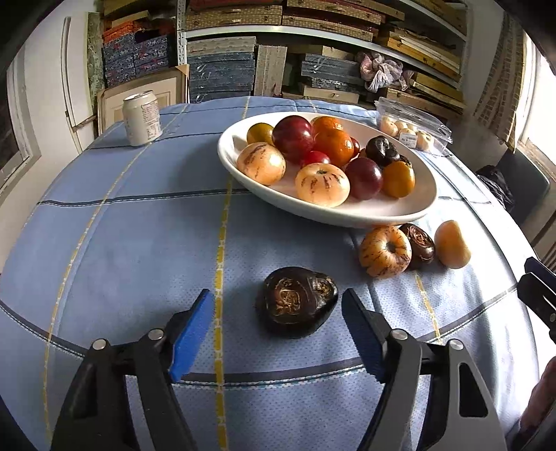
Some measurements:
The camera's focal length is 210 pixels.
### Which of the dark brown fruit located at 296,299 or the plain yellowish round fruit located at 452,251 does not have the other one to its right, from the camera's view?
the plain yellowish round fruit

### Which side edge of the image, right or left, would the white oval bowl located at 383,210 reach first if pushed sideways along the shortest route out?
right

